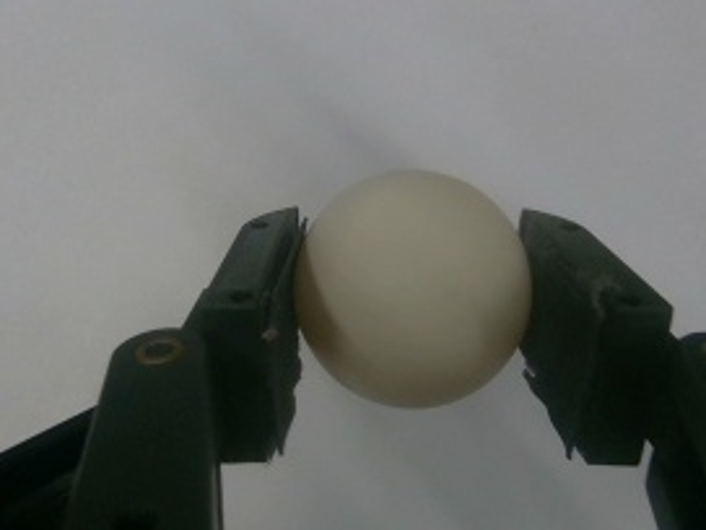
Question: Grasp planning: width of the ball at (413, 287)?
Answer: 3.7cm

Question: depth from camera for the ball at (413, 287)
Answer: 8.4cm

